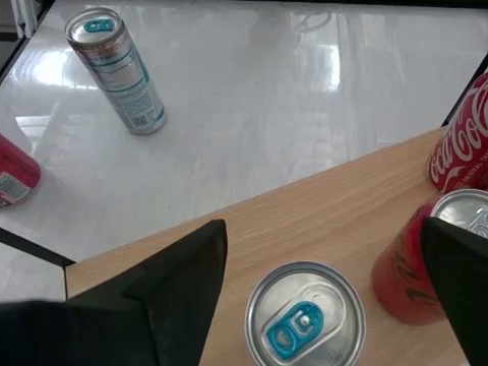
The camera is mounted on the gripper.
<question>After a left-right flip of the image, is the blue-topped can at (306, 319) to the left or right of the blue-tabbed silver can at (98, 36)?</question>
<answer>Left</answer>
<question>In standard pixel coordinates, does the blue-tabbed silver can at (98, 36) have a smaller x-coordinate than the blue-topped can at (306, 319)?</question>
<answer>Yes</answer>
